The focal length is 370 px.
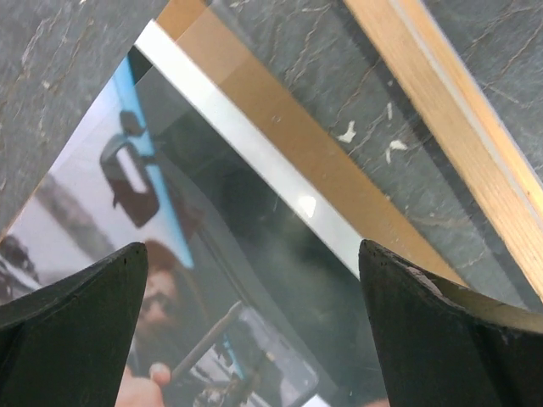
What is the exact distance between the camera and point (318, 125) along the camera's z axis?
0.191m

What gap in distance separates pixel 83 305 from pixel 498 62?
190 millimetres

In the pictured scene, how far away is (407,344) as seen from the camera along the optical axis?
0.103m

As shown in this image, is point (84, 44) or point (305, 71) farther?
point (84, 44)

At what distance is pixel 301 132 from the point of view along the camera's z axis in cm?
19.3

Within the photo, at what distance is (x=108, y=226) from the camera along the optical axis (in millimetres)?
235

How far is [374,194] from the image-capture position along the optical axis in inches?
7.45

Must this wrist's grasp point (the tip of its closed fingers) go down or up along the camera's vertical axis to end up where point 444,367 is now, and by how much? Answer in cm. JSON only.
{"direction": "down", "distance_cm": 1.8}

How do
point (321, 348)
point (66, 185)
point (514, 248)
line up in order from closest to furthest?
point (514, 248) → point (321, 348) → point (66, 185)

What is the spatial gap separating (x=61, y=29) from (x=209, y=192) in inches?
5.59

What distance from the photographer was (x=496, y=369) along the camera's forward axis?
0.066 metres

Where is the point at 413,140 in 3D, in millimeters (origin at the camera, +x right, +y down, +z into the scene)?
(69, -31, 182)

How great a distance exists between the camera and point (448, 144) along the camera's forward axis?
17.8cm

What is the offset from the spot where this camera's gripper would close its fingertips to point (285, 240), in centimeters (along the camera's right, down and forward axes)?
(1.6, 0.2, 5.6)

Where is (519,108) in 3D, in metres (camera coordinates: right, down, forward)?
(0.112, -0.043, 0.169)

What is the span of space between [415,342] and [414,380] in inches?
0.40

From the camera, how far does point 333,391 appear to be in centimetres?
21.3

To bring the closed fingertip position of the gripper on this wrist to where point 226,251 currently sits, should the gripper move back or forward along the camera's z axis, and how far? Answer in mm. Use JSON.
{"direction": "forward", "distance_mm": 67}

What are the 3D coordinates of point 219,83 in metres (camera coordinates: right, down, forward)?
(-0.029, -0.066, 0.200)

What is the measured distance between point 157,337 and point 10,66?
8.22 inches

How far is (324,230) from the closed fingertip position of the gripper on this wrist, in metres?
0.061

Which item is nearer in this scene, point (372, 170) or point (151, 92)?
point (372, 170)

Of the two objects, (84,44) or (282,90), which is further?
(84,44)

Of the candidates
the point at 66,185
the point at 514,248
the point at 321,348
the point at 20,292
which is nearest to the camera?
the point at 514,248

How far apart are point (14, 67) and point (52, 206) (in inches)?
3.83

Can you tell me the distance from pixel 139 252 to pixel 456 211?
5.85 inches

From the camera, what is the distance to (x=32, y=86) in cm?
23.7
